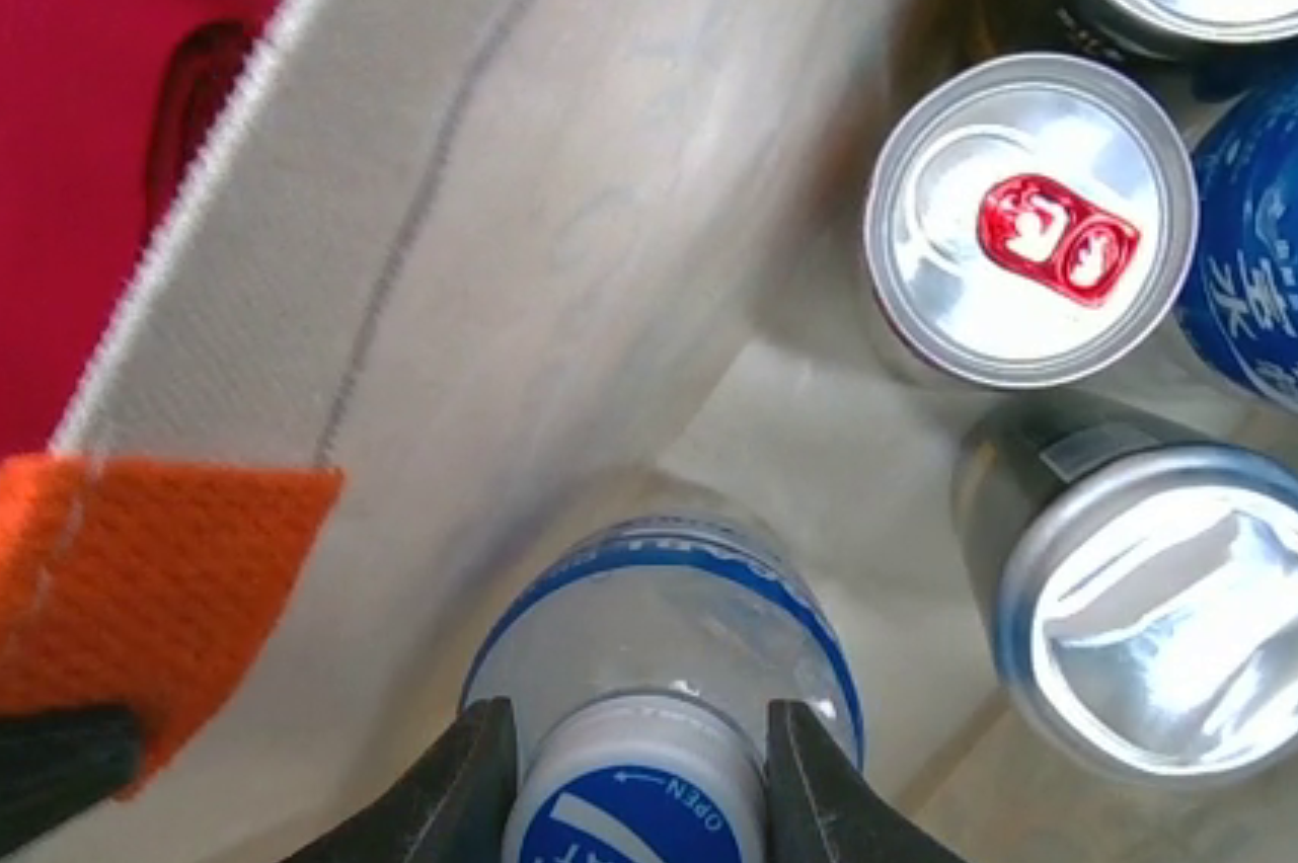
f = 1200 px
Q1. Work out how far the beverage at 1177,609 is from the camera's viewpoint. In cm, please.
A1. Depth: 18.2 centimetres.

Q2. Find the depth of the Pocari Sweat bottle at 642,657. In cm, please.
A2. 16.6 centimetres, roughly.

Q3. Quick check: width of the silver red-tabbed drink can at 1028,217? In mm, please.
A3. It's about 51 millimetres across.

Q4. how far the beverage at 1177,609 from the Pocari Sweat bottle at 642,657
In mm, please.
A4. approx 83 millimetres

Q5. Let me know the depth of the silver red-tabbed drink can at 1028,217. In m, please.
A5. About 0.190 metres from the camera.

